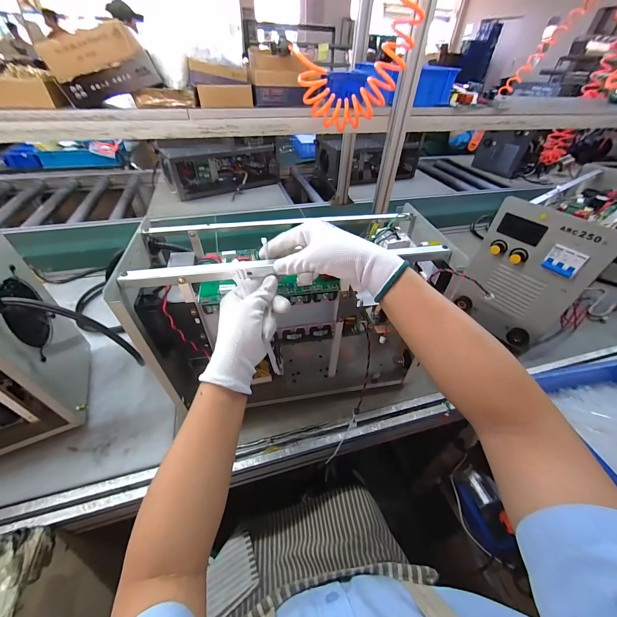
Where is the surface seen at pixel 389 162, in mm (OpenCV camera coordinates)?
(248, -451, 836)

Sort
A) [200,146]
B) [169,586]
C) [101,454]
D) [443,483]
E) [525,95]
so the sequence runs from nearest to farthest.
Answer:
[169,586], [101,454], [443,483], [200,146], [525,95]

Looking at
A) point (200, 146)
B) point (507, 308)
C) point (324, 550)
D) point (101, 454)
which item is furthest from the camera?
point (200, 146)

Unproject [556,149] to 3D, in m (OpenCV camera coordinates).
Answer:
(1.350, -0.865, 1.477)

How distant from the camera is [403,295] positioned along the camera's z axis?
0.916ft

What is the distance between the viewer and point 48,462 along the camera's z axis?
0.46m

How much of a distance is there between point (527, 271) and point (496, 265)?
0.194ft

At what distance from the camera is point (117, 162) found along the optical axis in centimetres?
153.1

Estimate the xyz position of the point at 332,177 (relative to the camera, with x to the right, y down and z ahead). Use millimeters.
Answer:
(124, -692, 1430)

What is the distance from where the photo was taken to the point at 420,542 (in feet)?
2.95

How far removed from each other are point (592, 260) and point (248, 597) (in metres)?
0.84

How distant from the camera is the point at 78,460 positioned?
0.47 metres

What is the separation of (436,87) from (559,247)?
1.993ft

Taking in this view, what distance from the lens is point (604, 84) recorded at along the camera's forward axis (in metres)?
1.38

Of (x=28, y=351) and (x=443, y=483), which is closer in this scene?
(x=28, y=351)

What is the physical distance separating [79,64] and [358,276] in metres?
0.76

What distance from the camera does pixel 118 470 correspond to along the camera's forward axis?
45.9 cm

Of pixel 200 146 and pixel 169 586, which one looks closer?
pixel 169 586

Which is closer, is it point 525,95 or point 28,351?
point 28,351

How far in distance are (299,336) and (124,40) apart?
2.364ft

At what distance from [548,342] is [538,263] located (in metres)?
0.27

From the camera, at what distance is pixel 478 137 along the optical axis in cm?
194.6

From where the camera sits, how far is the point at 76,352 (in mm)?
550
